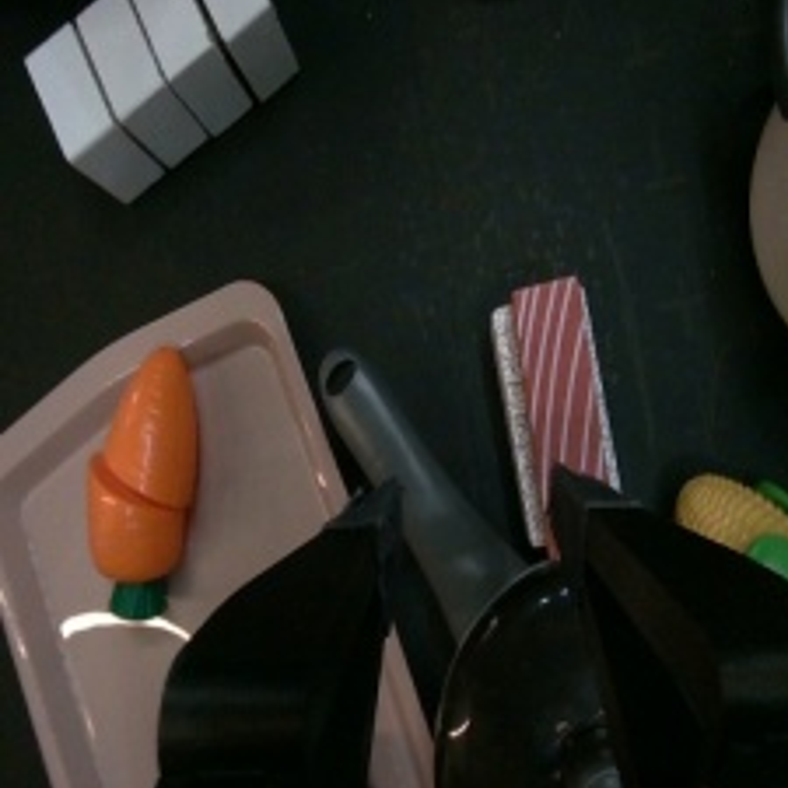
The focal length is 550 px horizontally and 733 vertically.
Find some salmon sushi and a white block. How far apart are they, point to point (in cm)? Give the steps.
Salmon sushi: pixel (562, 383), depth: about 20.5 cm
White block: pixel (155, 75), depth: about 21.4 cm
Gap in the image plane: about 18.2 cm
Depth gap = 21.4 - 20.5 = 0.9 cm
Distance = sqrt(gap in the image plane^2 + depth gap^2) = sqrt(18.2^2 + 0.9^2) = 18.2 cm
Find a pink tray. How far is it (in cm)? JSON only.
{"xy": [71, 688], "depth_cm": 23.9}
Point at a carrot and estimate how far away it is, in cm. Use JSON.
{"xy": [148, 460], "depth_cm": 21.5}
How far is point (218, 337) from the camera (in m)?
0.24
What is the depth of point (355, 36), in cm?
25.3
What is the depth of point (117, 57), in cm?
21.4
